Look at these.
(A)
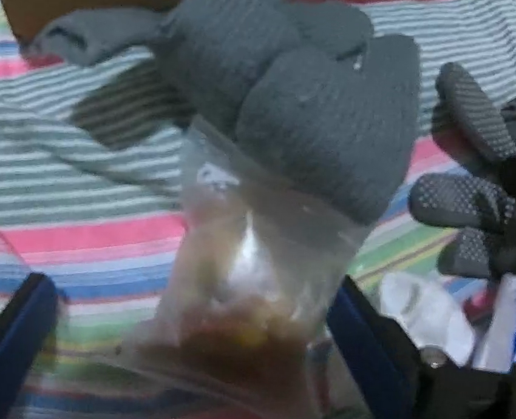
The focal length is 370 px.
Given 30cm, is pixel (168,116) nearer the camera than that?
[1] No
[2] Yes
2
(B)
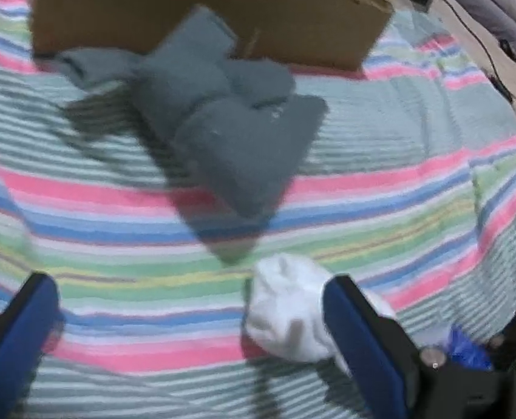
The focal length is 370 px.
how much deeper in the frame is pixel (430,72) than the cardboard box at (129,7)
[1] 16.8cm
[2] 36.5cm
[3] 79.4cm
1
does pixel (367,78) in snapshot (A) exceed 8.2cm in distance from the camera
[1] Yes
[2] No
1
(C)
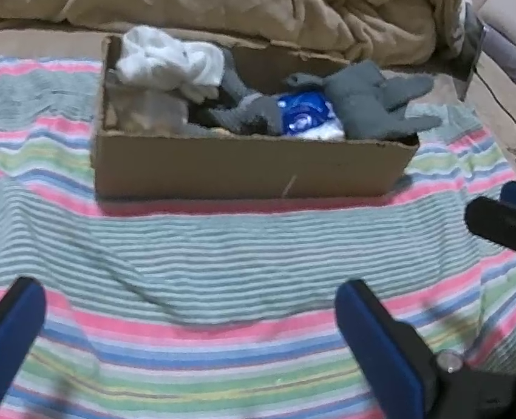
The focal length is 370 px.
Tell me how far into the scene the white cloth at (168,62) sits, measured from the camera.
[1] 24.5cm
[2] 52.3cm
1
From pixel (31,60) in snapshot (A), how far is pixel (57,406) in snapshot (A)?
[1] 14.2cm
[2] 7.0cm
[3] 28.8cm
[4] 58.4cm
1
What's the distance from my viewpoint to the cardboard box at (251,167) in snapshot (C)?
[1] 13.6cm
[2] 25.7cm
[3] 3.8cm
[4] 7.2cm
2
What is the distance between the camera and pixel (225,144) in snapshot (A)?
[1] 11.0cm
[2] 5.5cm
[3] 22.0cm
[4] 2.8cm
1
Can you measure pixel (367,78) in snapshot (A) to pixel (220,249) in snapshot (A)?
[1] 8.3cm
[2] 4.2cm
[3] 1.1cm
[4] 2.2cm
1
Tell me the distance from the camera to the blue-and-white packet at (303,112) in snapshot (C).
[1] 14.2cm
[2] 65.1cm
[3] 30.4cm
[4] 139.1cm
3
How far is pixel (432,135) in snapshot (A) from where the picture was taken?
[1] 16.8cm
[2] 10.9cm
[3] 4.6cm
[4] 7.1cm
1
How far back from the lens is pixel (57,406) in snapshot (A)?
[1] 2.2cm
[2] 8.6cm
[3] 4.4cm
2
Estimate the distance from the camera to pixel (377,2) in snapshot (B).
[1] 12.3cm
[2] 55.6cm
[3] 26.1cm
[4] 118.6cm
3
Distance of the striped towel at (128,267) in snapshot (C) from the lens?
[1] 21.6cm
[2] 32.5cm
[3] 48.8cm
1
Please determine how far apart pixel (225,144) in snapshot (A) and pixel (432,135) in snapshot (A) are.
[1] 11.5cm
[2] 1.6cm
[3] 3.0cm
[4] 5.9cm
1
